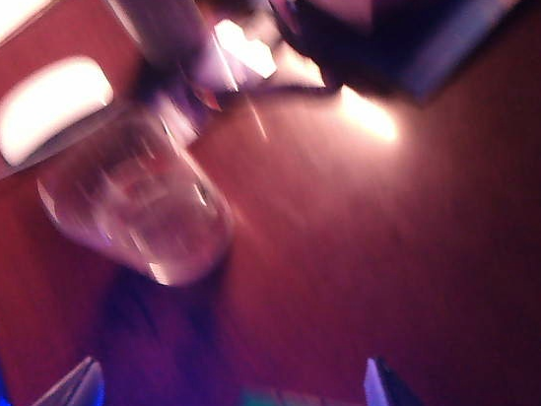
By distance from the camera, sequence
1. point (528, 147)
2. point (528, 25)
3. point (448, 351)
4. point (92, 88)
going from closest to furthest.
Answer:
1. point (448, 351)
2. point (528, 147)
3. point (528, 25)
4. point (92, 88)

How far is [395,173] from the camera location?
0.29 metres

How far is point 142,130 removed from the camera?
25.4 cm

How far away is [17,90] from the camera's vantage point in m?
0.44

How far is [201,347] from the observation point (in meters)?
0.27

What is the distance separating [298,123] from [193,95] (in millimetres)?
95

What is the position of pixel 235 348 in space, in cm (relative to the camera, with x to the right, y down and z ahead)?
(-2.1, 8.6, 26.8)

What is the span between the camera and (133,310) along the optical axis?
297 millimetres

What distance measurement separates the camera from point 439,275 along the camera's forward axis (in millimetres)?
253

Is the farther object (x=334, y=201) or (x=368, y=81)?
(x=368, y=81)

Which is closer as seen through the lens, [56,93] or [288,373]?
[288,373]

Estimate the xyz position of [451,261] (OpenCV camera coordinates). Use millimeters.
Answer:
(103, 33, 254)

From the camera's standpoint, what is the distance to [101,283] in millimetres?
314

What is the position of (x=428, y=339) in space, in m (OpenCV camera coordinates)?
(0.084, 0.073, 0.240)

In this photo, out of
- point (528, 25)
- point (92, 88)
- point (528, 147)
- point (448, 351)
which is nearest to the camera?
point (448, 351)

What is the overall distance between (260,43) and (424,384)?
0.28 metres

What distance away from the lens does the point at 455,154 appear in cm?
28.2

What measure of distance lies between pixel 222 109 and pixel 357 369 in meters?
0.21

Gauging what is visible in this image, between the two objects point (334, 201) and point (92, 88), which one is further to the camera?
point (92, 88)

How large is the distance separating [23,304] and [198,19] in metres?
0.27

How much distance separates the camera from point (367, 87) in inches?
12.74

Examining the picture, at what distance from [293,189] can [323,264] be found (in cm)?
5.8

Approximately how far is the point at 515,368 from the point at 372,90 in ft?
0.64
